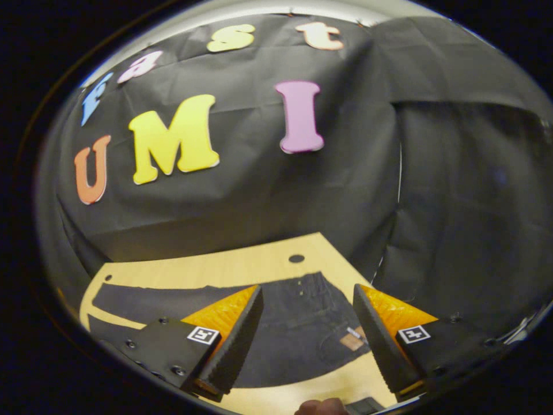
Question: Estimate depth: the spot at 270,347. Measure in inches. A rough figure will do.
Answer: 10

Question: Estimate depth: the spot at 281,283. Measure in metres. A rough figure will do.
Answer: 0.46

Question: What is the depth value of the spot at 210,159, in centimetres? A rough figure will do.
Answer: 57

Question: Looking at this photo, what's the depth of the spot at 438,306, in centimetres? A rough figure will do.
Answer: 54

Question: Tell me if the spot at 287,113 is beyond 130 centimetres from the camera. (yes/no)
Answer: no

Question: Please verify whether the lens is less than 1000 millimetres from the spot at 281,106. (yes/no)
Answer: yes

